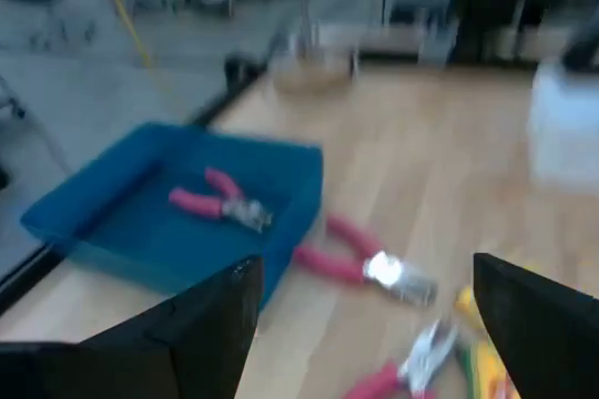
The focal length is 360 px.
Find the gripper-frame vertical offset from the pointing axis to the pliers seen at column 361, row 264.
Down: 112 millimeters.
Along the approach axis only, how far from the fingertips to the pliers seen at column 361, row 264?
Roughly 198 millimeters.
